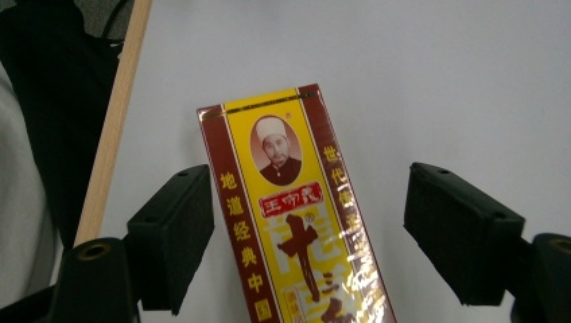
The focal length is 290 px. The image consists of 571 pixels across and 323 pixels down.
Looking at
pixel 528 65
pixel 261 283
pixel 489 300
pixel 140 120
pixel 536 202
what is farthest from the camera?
pixel 528 65

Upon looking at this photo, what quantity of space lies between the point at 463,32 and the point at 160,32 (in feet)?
0.63

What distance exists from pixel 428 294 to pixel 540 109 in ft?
0.47

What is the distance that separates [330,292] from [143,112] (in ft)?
0.42

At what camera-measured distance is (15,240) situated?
15.1 centimetres

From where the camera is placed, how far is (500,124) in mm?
185

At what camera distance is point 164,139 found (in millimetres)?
151

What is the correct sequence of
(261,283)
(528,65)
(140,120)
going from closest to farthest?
(261,283), (140,120), (528,65)

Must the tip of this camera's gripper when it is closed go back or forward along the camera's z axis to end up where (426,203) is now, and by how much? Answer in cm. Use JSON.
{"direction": "back", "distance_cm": 2.7}

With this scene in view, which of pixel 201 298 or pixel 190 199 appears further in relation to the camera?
pixel 201 298

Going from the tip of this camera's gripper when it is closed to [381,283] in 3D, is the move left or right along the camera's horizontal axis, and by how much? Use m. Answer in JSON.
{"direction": "right", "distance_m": 0.034}

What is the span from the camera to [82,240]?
137 mm

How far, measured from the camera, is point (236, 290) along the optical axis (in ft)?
0.47

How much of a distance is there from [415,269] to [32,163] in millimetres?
224

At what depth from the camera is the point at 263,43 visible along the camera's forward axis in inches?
6.74

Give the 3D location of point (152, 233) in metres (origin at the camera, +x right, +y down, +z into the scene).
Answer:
(-0.028, 0.016, 0.063)

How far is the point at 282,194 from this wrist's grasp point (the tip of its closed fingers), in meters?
0.02

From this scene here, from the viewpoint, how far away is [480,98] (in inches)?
7.35

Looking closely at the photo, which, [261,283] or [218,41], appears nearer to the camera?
[261,283]

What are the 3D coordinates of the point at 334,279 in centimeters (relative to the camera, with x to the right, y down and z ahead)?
(2.1, 5.1, 12.6)

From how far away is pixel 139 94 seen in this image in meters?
0.15

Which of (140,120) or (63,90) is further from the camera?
(63,90)

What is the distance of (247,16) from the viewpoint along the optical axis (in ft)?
0.57

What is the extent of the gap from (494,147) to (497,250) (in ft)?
0.48

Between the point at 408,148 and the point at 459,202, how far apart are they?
0.347 feet

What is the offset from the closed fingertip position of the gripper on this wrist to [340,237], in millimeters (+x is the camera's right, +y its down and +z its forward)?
(16, 27, 18)

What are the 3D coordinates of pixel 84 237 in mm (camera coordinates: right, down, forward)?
(-95, 36, 137)
